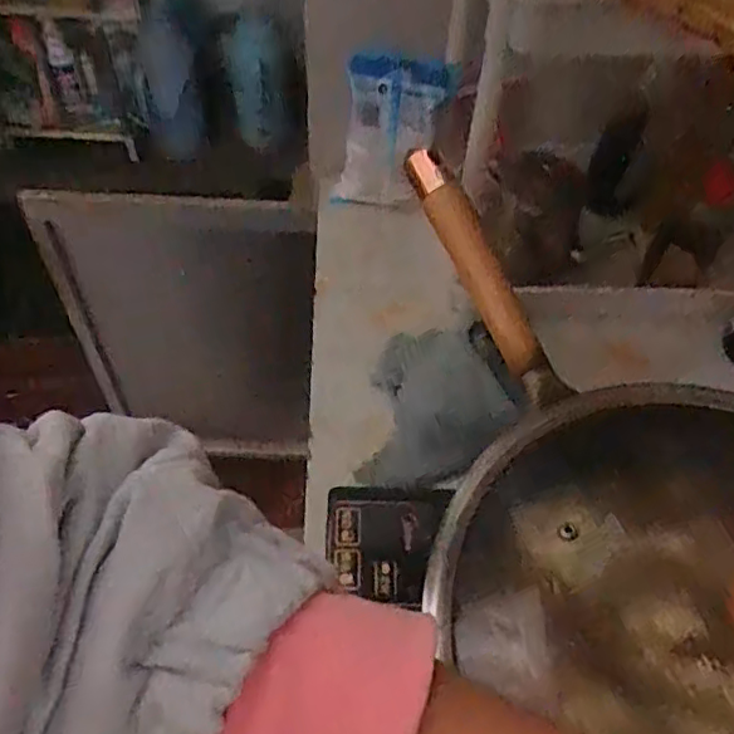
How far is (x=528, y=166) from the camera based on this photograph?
619 millimetres

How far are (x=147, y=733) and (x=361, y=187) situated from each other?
65.2 centimetres

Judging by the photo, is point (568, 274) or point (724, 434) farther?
point (568, 274)

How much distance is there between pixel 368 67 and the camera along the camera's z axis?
67.0 centimetres

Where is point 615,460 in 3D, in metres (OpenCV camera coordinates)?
(0.172, 0.065, 0.487)

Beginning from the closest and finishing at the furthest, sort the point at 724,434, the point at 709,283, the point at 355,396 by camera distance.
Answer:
the point at 724,434
the point at 355,396
the point at 709,283

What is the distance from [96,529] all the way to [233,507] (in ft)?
0.129

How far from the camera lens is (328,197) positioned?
773mm

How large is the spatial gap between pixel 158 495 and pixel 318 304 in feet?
1.582

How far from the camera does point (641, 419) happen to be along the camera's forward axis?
0.478 m

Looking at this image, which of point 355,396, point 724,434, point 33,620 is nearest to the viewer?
point 33,620

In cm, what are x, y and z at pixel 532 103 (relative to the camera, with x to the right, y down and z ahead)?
(14.4, -23.0, 61.4)

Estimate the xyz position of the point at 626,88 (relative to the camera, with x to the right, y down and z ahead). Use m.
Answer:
(0.241, -0.259, 0.655)

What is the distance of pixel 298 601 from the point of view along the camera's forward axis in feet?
0.661

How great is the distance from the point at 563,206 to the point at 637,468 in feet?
0.891

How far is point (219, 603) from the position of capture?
19.3 centimetres

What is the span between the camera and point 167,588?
7.54 inches

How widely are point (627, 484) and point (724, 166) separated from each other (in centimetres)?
33.8

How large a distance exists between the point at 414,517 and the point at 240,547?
302 millimetres

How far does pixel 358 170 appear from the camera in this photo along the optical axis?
0.744 meters

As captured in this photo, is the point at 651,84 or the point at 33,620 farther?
the point at 651,84

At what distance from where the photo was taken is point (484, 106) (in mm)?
527

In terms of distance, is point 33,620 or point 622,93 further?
point 622,93
